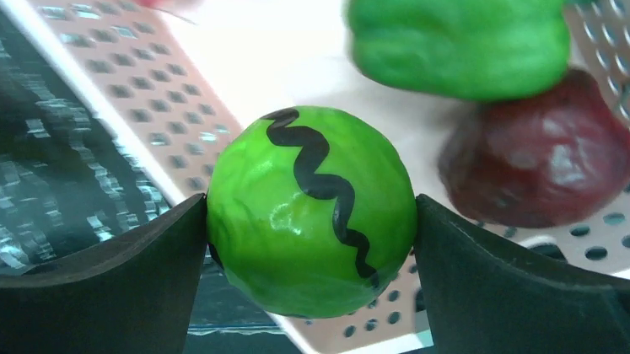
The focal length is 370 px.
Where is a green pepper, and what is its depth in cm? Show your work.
Pixel: (457, 21)
Edges: (348, 25), (566, 25)
Apparent span = 566 - 348 = 218 px
Physical span ≈ 7.6 cm
Distance from the camera = focal length * physical span / apparent span = 370 * 7.6 / 218 = 12.9 cm
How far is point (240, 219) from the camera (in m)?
0.109
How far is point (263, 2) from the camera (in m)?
0.199
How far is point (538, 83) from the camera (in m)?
0.131
